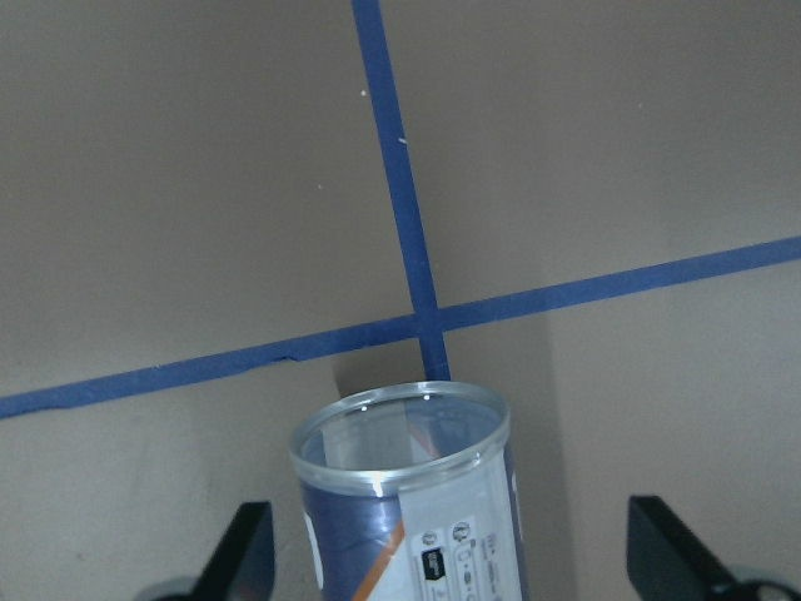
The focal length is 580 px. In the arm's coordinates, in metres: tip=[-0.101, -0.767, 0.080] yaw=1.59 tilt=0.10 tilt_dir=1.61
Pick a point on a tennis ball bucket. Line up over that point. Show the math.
Tennis ball bucket: at (429, 539)
Where the gripper would land: (442, 500)
Error right in the picture ≈ -0.004 m
Error up in the picture ≈ -0.011 m
Picture right, in the arm's axes = (cos(yaw), sin(yaw)) = (cos(1.59), sin(1.59)) = (-0.019, 1.000)
Picture up, in the arm's axes = (-sin(yaw), cos(yaw)) = (-1.000, -0.019)
Move = error right × picture right + error up × picture up = -0.004 × (-0.019, 1.000) + (-0.011) × (-1.000, -0.019) = (0.011, -0.004) m
Target = tip + move = (-0.101, -0.767) + (0.011, -0.004) = (-0.090, -0.771) m
Distance to move = √(0.011² + (-0.004)²) = 0.012 m
Already lined up (within 0.02 m)? 0.012 < 0.02, so yes
